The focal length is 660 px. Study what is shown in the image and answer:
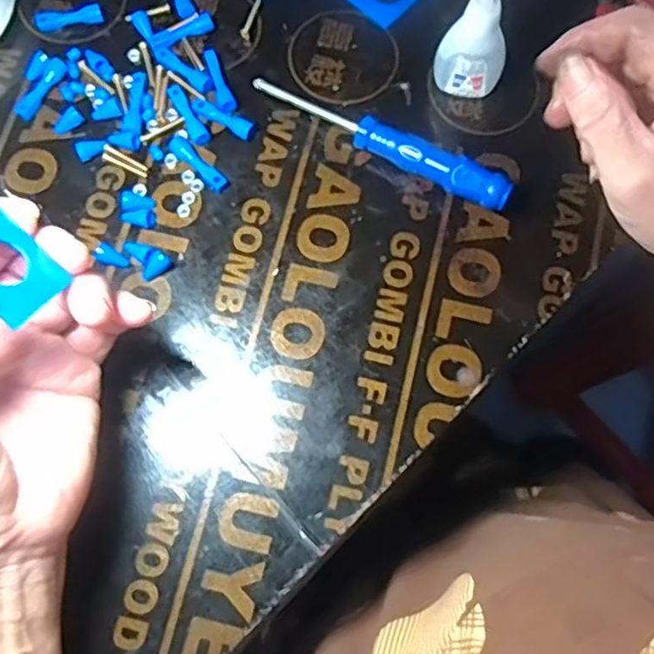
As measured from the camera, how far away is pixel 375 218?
1.168 ft

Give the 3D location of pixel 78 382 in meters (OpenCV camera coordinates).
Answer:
(-0.105, 0.024, 0.280)

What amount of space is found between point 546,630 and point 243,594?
0.443 feet

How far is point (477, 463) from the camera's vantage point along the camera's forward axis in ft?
1.576

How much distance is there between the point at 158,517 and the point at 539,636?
6.96 inches

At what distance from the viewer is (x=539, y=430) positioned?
1.031 m

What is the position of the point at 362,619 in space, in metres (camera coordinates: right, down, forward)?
(0.019, 0.158, 0.349)

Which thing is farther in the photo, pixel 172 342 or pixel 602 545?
pixel 172 342

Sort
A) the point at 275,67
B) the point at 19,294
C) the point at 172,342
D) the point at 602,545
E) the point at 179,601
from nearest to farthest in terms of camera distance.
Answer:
the point at 19,294
the point at 602,545
the point at 179,601
the point at 172,342
the point at 275,67

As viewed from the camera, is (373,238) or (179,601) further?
(373,238)

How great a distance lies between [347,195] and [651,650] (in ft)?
0.824

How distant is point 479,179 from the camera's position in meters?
0.339

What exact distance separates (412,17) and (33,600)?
1.177ft

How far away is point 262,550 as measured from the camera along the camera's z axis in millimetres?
307

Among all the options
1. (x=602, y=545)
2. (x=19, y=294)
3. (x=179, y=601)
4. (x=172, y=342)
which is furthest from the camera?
(x=172, y=342)

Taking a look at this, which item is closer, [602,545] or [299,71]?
[602,545]

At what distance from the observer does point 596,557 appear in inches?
10.47

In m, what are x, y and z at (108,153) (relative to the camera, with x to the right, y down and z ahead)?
(-0.119, -0.094, 0.365)

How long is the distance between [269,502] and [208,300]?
0.108 metres

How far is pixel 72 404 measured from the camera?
0.277 meters

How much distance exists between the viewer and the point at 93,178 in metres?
0.365

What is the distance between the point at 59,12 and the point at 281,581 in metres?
0.339

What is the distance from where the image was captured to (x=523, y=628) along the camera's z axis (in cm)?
25.1
